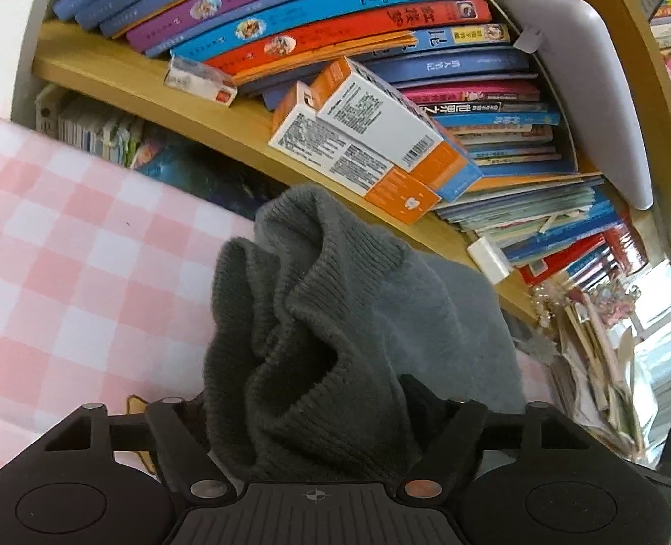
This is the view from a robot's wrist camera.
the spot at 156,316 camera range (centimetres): 16
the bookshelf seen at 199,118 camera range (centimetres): 22
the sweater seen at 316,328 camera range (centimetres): 9
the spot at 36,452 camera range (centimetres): 5
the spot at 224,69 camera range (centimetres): 25
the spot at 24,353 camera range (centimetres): 11
